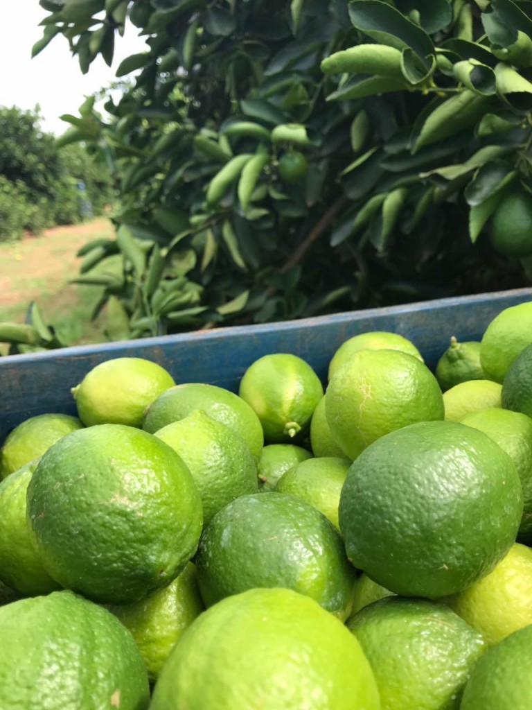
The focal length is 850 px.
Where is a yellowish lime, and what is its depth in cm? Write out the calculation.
Location: (371, 345)
Endpoints: (332, 356), (413, 343)
Apparent size = √((413 − 332)² + (356 − 343)²) = 82 px
Actual size ≈ 4.6 cm
Distance from the camera = focal length × actual size ÷ apparent size = 850 × 4.6 ÷ 82 = 47.7 cm
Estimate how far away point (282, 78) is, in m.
0.660
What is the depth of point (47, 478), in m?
0.336
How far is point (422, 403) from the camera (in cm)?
40.3
